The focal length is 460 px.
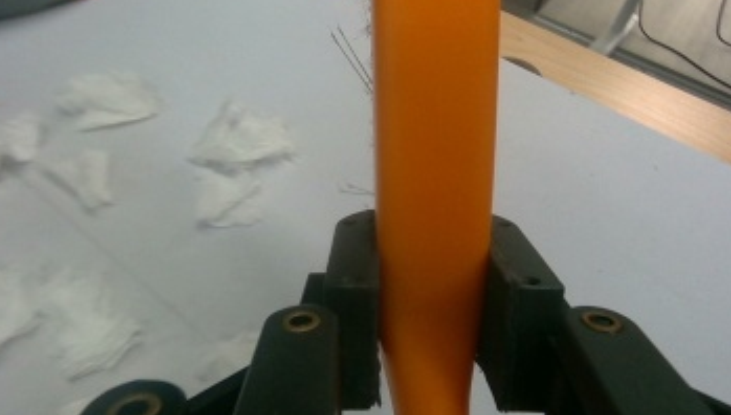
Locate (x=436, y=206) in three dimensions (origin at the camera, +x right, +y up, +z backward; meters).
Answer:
(0.013, 0.000, -0.081)

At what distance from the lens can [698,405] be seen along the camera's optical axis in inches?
2.02

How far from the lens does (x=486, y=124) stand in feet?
0.26

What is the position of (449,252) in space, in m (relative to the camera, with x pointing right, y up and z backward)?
(0.015, -0.008, -0.083)

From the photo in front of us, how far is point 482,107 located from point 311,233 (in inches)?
7.18

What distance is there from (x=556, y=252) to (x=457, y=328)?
0.612 ft

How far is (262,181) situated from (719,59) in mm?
1680

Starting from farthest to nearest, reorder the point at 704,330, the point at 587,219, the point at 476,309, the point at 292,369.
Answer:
the point at 587,219, the point at 704,330, the point at 476,309, the point at 292,369

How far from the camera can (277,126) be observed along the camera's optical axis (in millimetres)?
299

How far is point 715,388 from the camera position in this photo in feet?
0.69

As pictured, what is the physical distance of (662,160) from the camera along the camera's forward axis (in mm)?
299

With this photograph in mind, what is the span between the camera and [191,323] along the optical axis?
0.22 m

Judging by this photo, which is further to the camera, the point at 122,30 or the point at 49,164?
the point at 122,30

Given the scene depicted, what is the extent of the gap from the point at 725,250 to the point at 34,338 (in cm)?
36.7

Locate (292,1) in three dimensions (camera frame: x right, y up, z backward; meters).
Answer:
(-0.061, 0.173, -0.390)

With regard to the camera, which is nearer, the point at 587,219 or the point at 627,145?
the point at 587,219

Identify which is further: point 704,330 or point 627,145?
point 627,145

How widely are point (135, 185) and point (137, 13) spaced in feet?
0.59

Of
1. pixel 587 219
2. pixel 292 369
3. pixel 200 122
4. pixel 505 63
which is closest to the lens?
pixel 292 369

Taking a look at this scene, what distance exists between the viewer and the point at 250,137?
11.46 inches

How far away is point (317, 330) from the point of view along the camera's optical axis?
0.07m

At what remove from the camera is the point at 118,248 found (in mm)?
241

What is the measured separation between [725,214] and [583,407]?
0.957 feet
